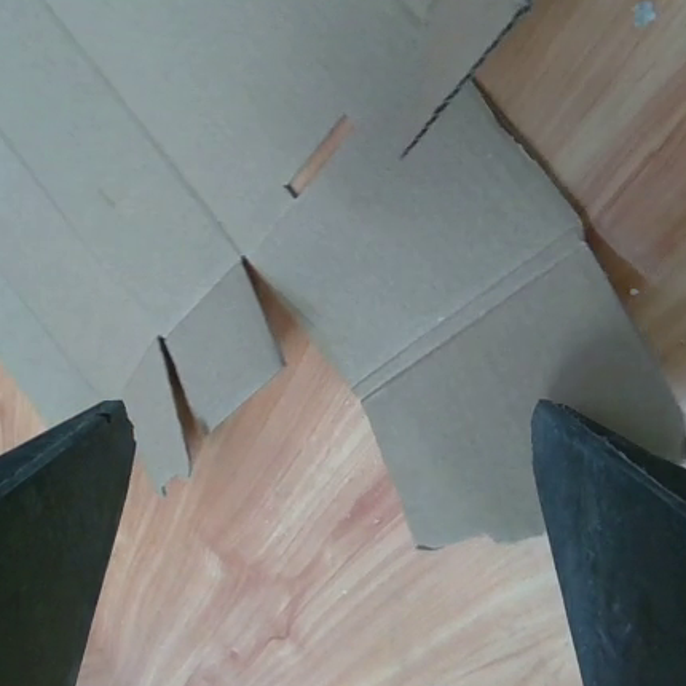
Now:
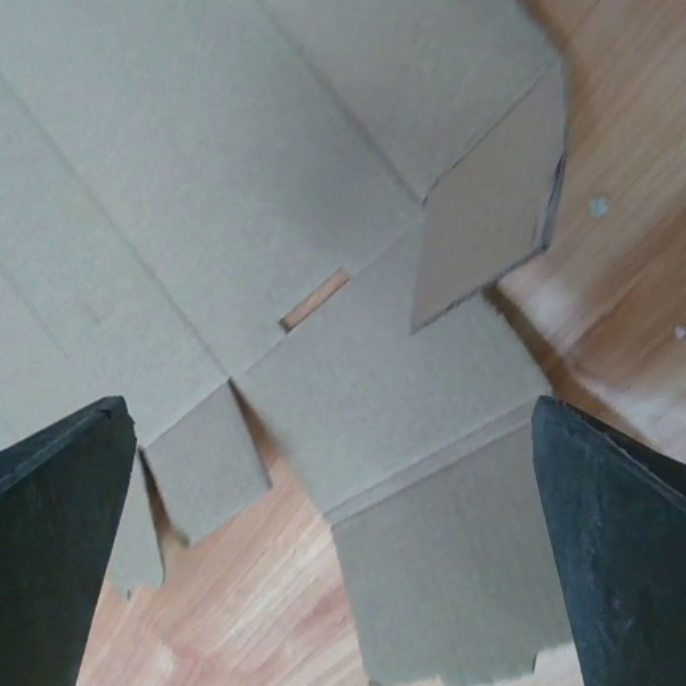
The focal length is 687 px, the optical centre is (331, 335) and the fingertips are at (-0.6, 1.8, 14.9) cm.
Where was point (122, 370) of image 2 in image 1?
[139, 257]
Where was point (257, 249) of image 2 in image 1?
[259, 106]
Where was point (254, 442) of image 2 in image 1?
[267, 320]
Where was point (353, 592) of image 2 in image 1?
[392, 464]
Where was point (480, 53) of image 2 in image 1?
out of view
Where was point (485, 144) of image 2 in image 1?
out of view
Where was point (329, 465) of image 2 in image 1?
[352, 335]
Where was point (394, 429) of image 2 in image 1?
[416, 289]
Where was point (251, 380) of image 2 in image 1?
[263, 255]
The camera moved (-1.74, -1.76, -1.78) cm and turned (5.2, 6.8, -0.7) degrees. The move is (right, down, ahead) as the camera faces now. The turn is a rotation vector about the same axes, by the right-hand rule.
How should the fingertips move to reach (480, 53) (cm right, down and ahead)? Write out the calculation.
Same point in image 1: out of view, so can't triangulate
Depth by eye ≈ 14.5 cm
Right of the camera = (x − centre x) × depth / focal length = (480 − 331) × 14.5 / 687 = 3.1 cm
Down from the camera = (y − centre y) × depth / focal length = (53 − 335) × 14.5 / 687 = -6.0 cm
From the fingertips = (right, down, depth) − fingertips = (3.1, -6.0, 14.5) − (-0.6, 1.8, 14.9) = (3.7, -7.8, -0.4) cm
Is that point where the fingertips would close? no
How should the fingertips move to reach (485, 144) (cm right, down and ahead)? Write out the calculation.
Same point in image 1: out of view, so can't triangulate
Depth by eye ≈ 15.0 cm
Right of the camera = (x − centre x) × depth / focal length = (485 − 331) × 15.0 / 687 = 3.4 cm
Down from the camera = (y − centre y) × depth / focal length = (144 − 335) × 15.0 / 687 = -4.2 cm
From the fingertips = (right, down, depth) − fingertips = (3.4, -4.2, 15.0) − (-0.6, 1.8, 14.9) = (4.0, -6.0, 0.1) cm
Is that point where the fingertips would close? no
